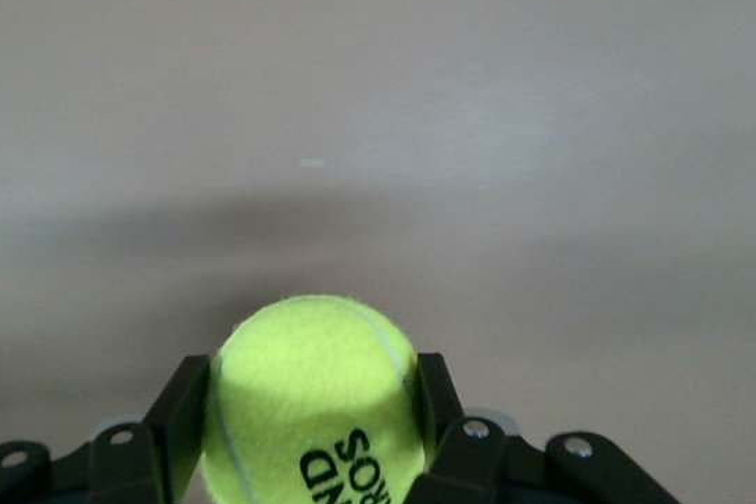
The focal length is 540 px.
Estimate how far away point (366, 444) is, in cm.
12.6
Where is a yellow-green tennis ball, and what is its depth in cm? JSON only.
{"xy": [312, 422], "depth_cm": 12.6}
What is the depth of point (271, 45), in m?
0.303
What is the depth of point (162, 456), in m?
0.117
